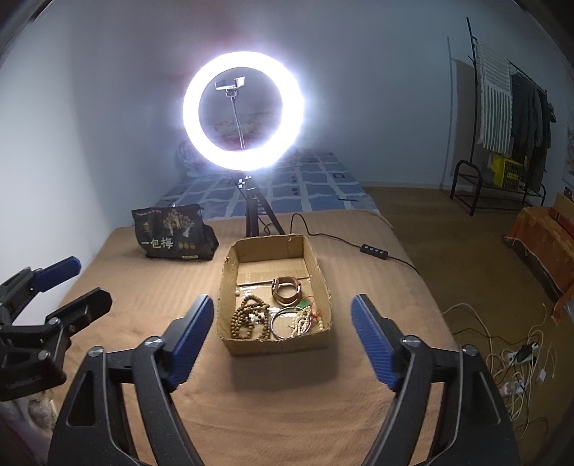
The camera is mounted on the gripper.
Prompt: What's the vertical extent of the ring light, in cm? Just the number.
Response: 45.3

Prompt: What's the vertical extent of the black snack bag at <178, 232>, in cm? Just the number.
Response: 13.4

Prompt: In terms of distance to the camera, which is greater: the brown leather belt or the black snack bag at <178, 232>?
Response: black snack bag

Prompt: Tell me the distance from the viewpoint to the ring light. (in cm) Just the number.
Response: 37.3

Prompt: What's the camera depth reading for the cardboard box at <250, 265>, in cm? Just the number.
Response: 50.4

